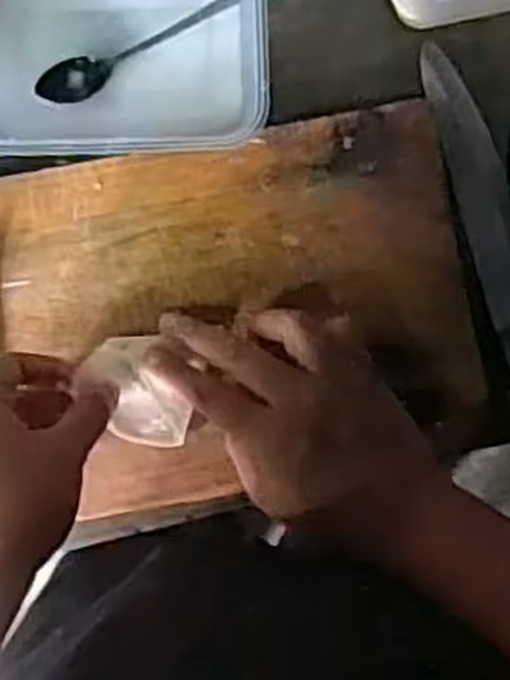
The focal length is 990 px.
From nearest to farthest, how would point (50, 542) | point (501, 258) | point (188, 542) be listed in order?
point (50, 542), point (188, 542), point (501, 258)

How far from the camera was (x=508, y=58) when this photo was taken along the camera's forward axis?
0.549 meters

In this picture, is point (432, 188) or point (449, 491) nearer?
point (449, 491)

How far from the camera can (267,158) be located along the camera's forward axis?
0.538 meters

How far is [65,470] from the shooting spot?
1.530 ft

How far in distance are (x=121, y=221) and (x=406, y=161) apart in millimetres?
158

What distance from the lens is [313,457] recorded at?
0.486 meters

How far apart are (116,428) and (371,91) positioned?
0.242 metres

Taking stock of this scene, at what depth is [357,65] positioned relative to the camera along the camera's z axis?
1.870 feet

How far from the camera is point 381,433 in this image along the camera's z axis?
0.493 meters

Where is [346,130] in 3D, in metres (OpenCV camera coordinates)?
(0.050, -0.114, 0.537)

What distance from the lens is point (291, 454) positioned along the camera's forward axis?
0.489 metres

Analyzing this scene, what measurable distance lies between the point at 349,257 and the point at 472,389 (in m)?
0.096

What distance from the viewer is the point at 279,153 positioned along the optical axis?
0.538 m

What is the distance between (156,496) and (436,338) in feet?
0.569

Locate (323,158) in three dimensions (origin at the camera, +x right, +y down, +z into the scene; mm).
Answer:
(37, -99, 538)

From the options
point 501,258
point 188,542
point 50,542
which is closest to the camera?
point 50,542

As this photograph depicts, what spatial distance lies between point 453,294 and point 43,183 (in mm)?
230

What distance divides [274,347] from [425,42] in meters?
0.194

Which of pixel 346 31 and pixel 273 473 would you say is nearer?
pixel 273 473

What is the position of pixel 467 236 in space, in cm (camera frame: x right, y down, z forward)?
(11.7, -5.7, 55.2)

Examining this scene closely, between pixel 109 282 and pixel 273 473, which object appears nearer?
pixel 273 473

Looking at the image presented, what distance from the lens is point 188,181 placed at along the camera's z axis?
0.537m
